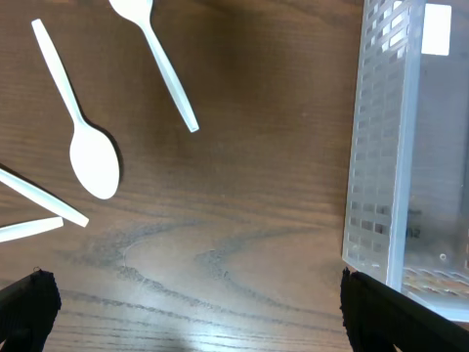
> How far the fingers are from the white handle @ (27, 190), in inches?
9.1 inches
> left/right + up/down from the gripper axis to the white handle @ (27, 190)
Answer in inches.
Left 5.8 inches; down 2.3 inches
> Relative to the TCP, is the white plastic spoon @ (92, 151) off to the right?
No
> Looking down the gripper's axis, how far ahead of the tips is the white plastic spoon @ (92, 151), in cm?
18.6 centimeters
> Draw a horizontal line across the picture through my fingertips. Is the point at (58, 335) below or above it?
Below
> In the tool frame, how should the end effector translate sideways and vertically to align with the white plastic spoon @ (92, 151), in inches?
Left 3.6 inches; down 1.1 inches
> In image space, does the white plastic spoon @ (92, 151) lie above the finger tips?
Yes
